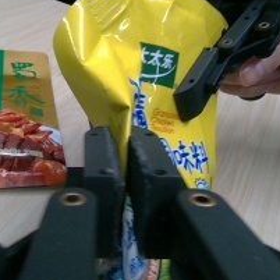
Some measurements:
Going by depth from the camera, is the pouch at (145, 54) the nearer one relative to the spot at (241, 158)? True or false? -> true
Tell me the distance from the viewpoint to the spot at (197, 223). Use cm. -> 6.5 cm
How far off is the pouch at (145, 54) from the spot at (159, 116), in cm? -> 3.2 cm
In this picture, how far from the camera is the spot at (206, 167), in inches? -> 7.1 in
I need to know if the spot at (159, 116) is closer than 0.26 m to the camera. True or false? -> true
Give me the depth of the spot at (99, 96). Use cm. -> 11.3 cm
